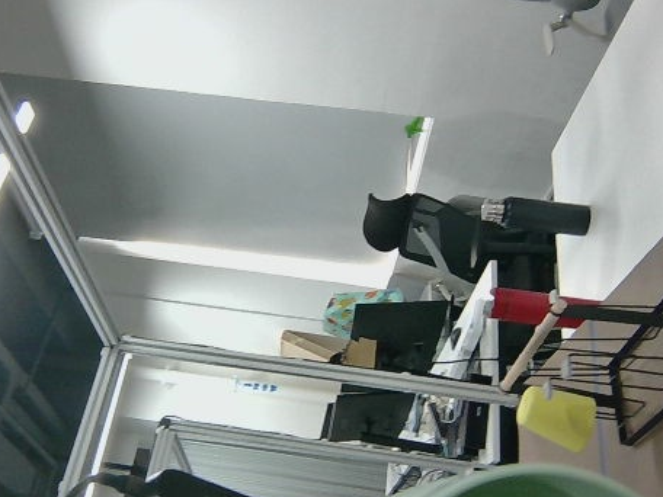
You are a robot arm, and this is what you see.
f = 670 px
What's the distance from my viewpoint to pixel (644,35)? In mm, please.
I'd say 1357 mm.
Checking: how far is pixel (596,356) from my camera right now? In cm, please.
Looks like 112.9 cm.
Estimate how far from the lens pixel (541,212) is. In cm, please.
153.0 cm from the camera.
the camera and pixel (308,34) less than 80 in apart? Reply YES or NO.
NO
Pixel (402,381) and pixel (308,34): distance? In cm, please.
That's roughly 217.0 cm.
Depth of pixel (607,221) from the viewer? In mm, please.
Pixel (607,221) sits about 1431 mm away.
